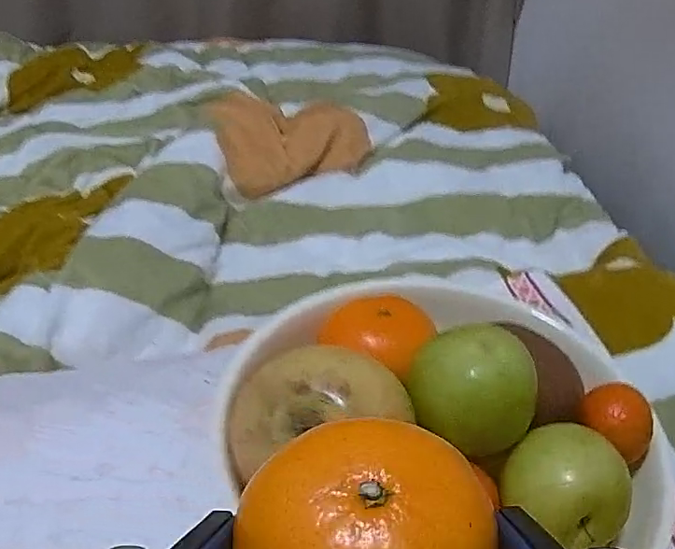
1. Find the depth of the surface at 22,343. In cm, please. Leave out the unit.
52.8
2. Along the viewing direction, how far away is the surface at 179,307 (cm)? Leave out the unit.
62.7
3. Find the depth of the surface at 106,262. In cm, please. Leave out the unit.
60.7
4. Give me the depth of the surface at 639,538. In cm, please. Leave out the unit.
25.0
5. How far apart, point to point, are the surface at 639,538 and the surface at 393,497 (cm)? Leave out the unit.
18.0
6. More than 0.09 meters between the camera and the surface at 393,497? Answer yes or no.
Yes.
